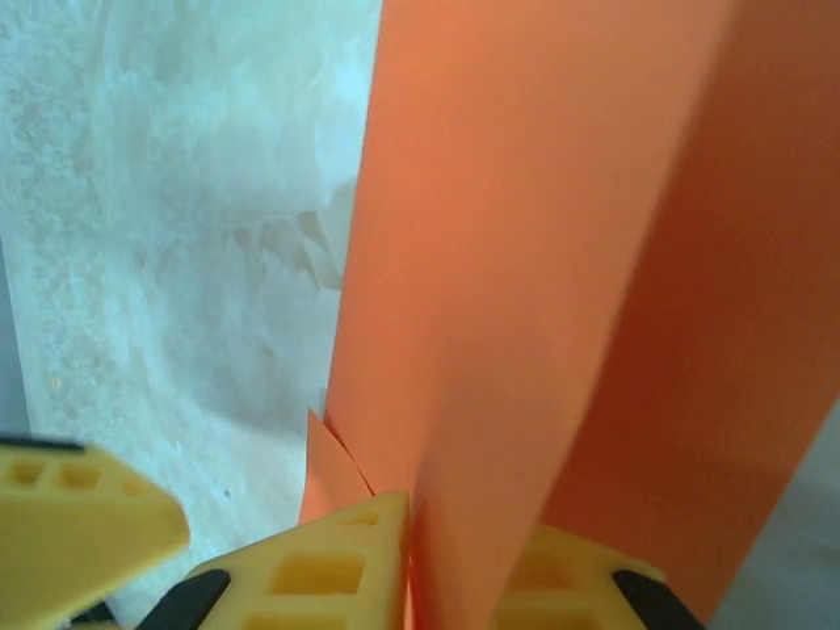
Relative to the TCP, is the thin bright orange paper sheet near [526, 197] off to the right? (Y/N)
Y
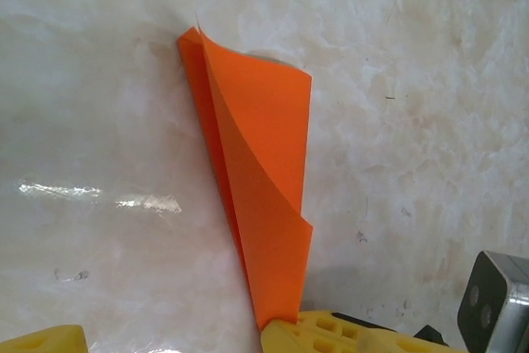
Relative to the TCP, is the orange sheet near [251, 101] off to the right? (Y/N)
Y
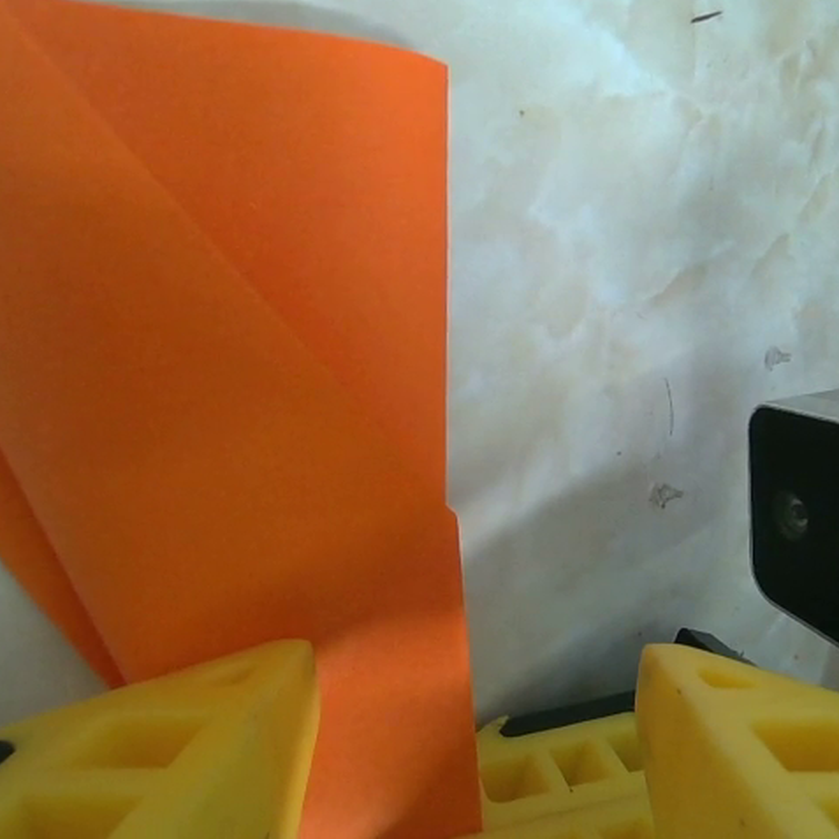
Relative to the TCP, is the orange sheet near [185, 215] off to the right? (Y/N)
N
